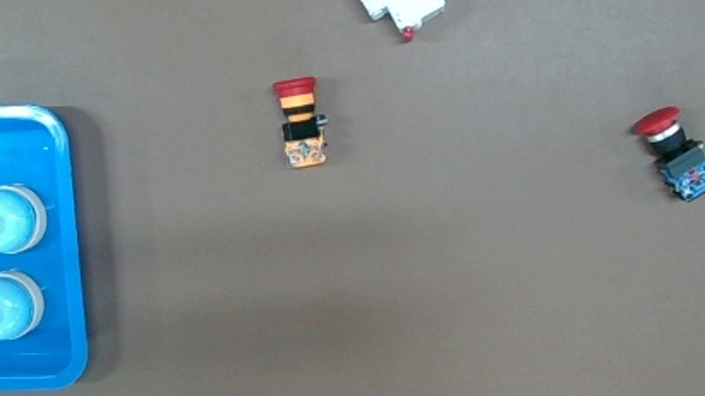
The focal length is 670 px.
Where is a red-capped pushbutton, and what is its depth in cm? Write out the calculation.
Pixel: (666, 117)
Edge pixels: (636, 133), (679, 111)
Apparent span = √((679 - 636)² + (133 - 111)²) = 48 px
Actual span ≈ 3.8 cm
Depth = focal length × actual span / apparent span = 670 × 3.8 / 48 = 53.0 cm
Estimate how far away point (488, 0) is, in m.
0.585
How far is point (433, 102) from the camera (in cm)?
59.6
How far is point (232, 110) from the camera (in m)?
0.607
